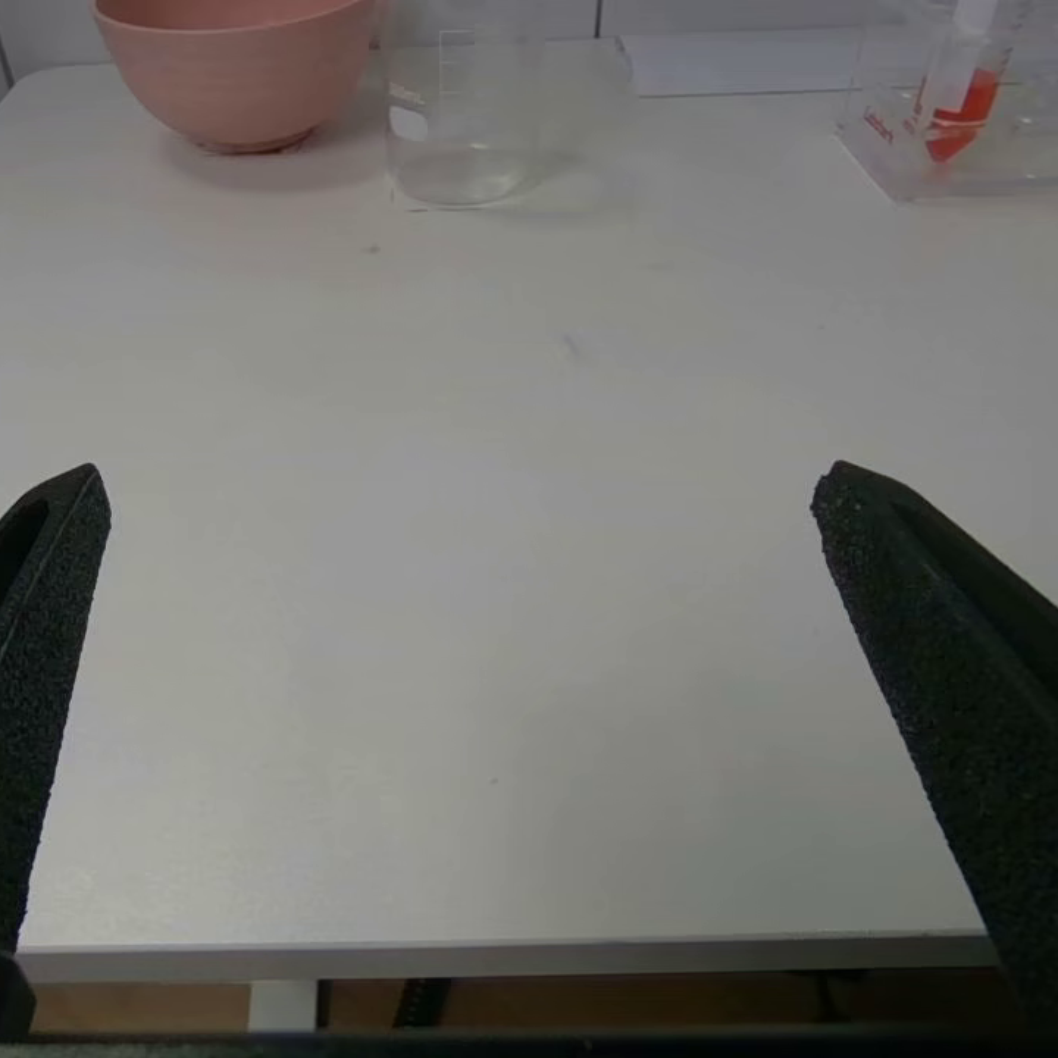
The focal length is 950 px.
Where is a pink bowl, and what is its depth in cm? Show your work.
Position in the image: (232, 62)
Opposite edges: (122, 77), (363, 77)
Size in pixels = 363 - 122 = 241 px
Real size ≈ 12.3 cm
Depth = focal length · real size / size in pixels = 950 · 12.3 / 241 = 48.5 cm
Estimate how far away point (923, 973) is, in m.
0.211
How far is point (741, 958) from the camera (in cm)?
21.0
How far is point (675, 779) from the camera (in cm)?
23.5
